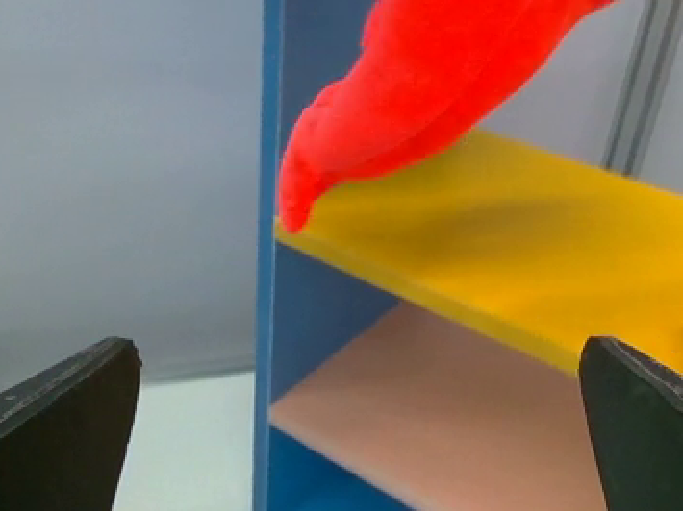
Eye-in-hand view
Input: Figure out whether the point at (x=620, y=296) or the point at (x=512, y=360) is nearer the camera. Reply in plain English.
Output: The point at (x=620, y=296), it seems.
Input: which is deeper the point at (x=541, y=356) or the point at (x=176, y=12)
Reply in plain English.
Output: The point at (x=176, y=12) sits farther back.
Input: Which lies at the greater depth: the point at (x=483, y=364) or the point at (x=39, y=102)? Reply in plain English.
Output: The point at (x=39, y=102) is deeper.
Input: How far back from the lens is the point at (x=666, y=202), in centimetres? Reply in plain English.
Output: 45.0 centimetres.
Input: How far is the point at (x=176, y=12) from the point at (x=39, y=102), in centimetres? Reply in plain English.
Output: The distance is about 12.9 centimetres.
